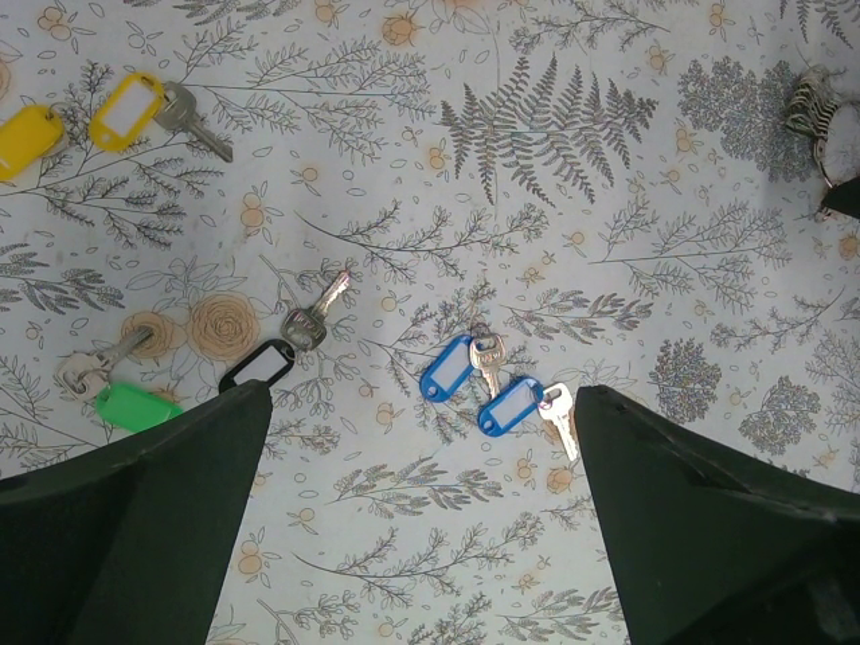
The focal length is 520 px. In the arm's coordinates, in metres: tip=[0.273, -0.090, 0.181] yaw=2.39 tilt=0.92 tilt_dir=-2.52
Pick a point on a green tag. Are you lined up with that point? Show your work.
Green tag: pixel (126, 406)
Spot straight below the gripper: (355, 365)
Offset right in the picture ≈ -0.125 m
Offset up in the picture ≈ -0.021 m
Picture right, in the arm's axes = (cos(yaw), sin(yaw)) = (cos(2.39), sin(2.39)) = (-0.731, 0.683)
Picture up, in the arm's axes = (-sin(yaw), cos(yaw)) = (-0.683, -0.731)
Move = offset right × picture right + offset up × picture up = -0.125 × (-0.731, 0.683) + (-0.021) × (-0.683, -0.731) = (0.106, -0.070) m
New position = tip + move = (0.273, -0.090) + (0.106, -0.070) = (0.379, -0.160) m
Length of the move = √(0.106² + (-0.070)²) = 0.127 m
Lined up (within 0.02 m)? 0.127 ≥ 0.02, so no
